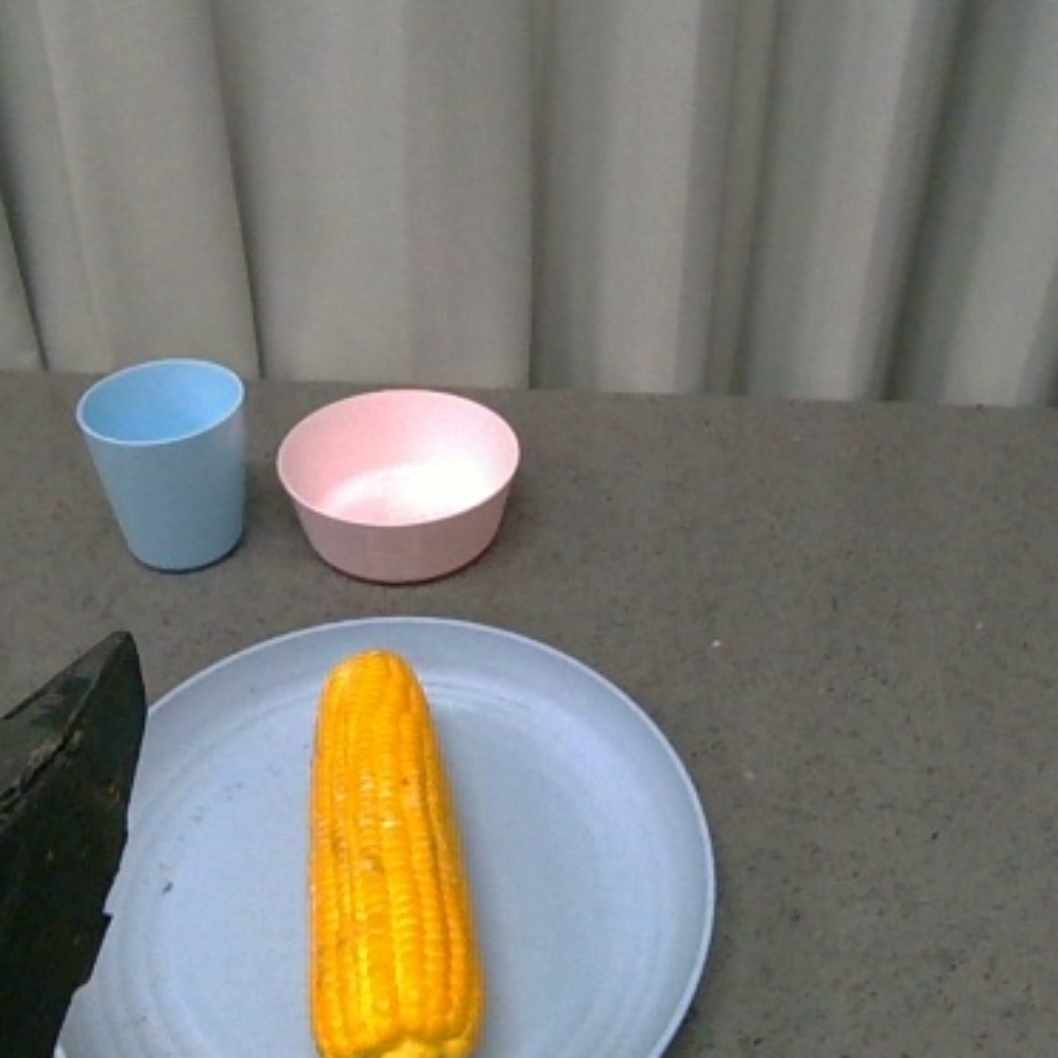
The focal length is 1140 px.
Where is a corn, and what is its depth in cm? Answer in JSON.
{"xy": [393, 959], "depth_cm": 32.6}
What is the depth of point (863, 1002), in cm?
36.4
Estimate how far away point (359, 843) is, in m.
0.360
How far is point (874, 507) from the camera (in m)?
0.604
